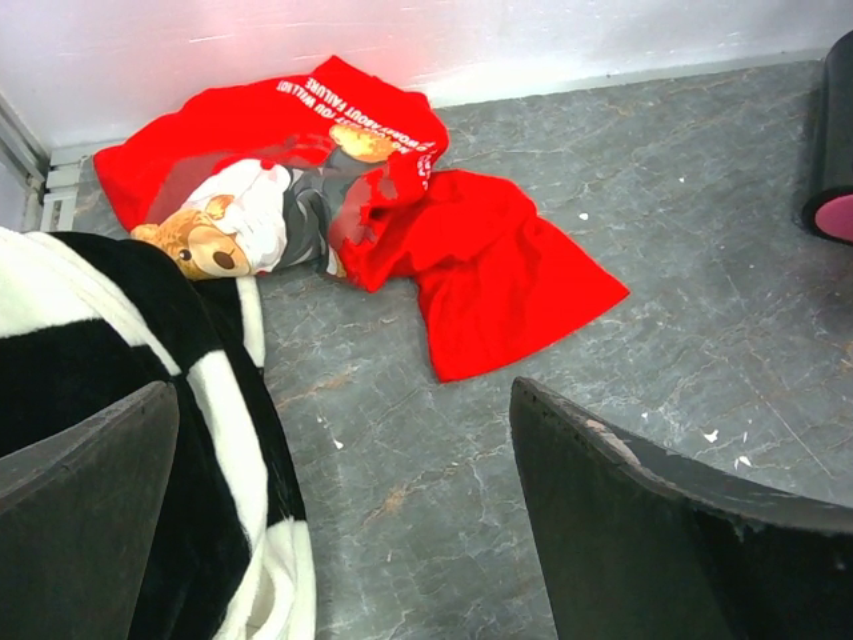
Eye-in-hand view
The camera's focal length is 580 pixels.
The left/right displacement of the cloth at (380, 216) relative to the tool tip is 1.1in to the right.
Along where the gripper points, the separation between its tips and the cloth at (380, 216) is 10.3in.
